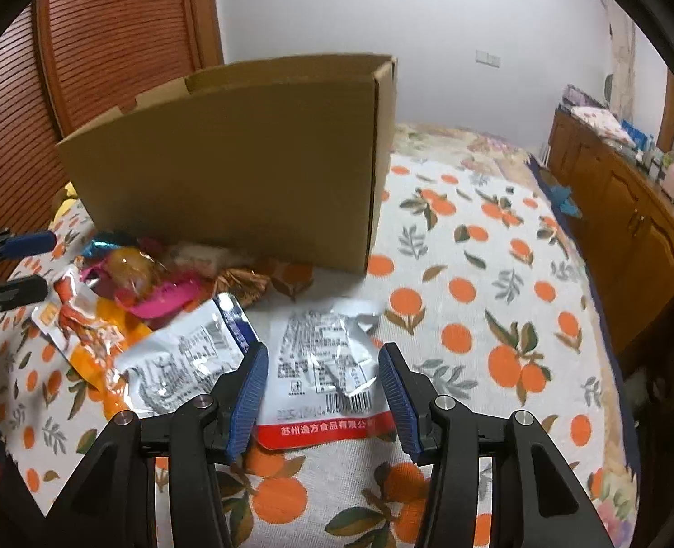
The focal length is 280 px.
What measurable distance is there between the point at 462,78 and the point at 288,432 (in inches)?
83.76

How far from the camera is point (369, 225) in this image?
0.504 ft

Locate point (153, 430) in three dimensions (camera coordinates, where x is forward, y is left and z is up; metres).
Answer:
(0.061, 0.055, -0.048)

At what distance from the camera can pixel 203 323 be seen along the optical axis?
142 millimetres

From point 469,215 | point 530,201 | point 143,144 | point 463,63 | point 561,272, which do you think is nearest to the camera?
point 143,144

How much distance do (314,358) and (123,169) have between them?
0.190m

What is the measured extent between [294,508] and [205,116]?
0.196 meters

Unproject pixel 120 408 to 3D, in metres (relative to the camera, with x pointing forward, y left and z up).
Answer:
(0.109, 0.123, -0.077)

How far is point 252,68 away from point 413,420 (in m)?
0.398

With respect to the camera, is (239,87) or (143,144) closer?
(239,87)

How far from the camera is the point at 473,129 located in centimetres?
168.6

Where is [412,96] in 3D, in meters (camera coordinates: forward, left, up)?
(1.634, -0.551, 1.255)

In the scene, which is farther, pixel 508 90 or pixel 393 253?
pixel 508 90

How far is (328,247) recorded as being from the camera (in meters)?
0.173

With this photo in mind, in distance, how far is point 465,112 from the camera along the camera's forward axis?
5.265ft

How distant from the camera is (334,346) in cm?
13.1

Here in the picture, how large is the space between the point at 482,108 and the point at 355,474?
2.184 metres

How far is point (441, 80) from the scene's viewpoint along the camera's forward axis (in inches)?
58.15

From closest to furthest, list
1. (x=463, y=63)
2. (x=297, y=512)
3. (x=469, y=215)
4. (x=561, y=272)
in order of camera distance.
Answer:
1. (x=297, y=512)
2. (x=561, y=272)
3. (x=469, y=215)
4. (x=463, y=63)

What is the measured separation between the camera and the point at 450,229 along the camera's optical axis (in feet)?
0.721

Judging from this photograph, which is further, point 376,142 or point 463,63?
point 463,63

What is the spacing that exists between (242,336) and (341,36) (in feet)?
6.817

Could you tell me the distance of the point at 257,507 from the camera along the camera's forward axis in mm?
91
